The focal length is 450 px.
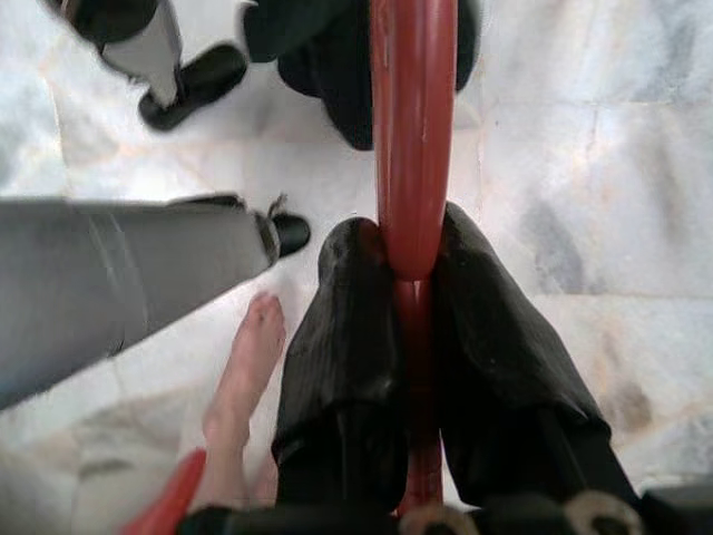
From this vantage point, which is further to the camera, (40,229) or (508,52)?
(508,52)

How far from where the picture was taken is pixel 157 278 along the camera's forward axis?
220 mm

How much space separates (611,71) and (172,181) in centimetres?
73.1

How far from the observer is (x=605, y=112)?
72.7 cm

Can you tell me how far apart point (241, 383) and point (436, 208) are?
2.078 ft

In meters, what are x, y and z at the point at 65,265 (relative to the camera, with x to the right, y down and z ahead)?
(-0.115, 0.001, 0.173)

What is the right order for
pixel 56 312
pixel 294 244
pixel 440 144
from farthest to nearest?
1. pixel 294 244
2. pixel 56 312
3. pixel 440 144

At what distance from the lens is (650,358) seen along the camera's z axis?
0.77m

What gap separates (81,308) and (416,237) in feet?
0.54

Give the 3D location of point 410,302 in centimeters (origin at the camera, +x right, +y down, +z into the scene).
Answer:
(0.8, 0.6, 7.1)

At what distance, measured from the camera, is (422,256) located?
0.235 feet

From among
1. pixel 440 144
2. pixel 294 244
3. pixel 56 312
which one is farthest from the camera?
pixel 294 244

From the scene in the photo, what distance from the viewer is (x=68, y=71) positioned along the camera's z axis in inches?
28.21

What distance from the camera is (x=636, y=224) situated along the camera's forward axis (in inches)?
29.32

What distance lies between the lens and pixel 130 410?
2.545 ft

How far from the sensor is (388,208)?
0.07 meters

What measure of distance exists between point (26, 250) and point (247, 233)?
0.20 meters

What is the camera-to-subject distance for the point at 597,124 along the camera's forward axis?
729 millimetres

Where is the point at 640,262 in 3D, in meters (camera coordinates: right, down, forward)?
(0.470, -0.001, 0.751)

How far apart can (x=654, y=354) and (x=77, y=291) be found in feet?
2.85

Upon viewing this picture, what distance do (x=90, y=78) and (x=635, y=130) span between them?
0.89 m

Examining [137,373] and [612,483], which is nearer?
[612,483]

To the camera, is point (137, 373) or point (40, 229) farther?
point (137, 373)
